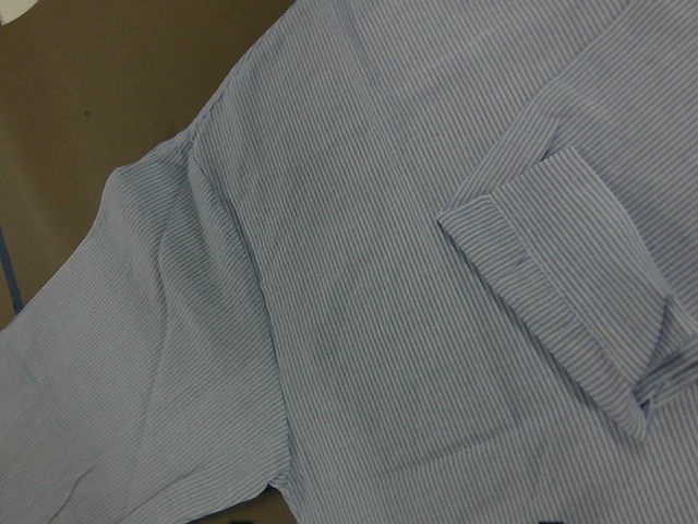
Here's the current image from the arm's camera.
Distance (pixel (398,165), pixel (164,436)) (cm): 22.3
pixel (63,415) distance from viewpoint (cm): 35.5
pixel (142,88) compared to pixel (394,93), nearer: pixel (394,93)
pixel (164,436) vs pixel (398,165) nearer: pixel (398,165)
